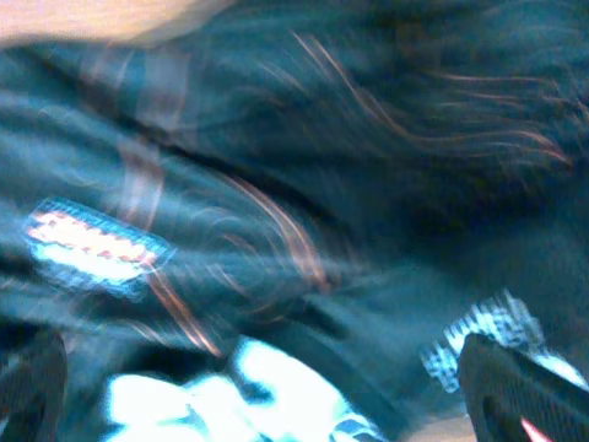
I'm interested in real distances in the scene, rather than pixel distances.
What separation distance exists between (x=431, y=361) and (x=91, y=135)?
0.235 m

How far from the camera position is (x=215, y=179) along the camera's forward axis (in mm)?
233

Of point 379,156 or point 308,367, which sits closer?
point 308,367

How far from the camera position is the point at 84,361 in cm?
22.1

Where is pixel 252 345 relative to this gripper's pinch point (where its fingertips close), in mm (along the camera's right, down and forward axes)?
(-15, 35, 125)

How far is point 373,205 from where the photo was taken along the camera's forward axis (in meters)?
0.235

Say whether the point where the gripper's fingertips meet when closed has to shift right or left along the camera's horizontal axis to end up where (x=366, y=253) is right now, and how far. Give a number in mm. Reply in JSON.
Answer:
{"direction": "right", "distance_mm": 49}

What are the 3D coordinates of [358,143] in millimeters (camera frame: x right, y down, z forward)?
(37, -46, 238)

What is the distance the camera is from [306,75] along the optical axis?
240 mm

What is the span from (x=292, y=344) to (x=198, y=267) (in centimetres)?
6.9

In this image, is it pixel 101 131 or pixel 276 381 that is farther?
pixel 101 131

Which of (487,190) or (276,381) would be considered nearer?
(276,381)

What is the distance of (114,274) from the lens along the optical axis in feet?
0.740

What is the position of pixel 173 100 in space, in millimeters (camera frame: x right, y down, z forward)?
(-74, -74, 236)

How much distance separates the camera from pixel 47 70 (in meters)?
0.234

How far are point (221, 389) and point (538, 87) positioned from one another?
0.252m

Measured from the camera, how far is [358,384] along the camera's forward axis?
21.5 centimetres

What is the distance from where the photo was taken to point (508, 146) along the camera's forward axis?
0.242 meters

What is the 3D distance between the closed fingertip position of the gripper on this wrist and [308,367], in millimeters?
125

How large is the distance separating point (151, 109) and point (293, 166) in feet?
0.307

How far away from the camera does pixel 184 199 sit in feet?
0.755

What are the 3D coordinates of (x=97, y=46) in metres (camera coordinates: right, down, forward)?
(-0.123, -0.110, 0.238)

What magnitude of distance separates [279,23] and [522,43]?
146 millimetres

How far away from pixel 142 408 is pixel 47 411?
150mm

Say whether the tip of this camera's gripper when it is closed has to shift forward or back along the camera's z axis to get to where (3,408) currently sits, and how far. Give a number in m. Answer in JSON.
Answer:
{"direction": "back", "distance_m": 0.026}
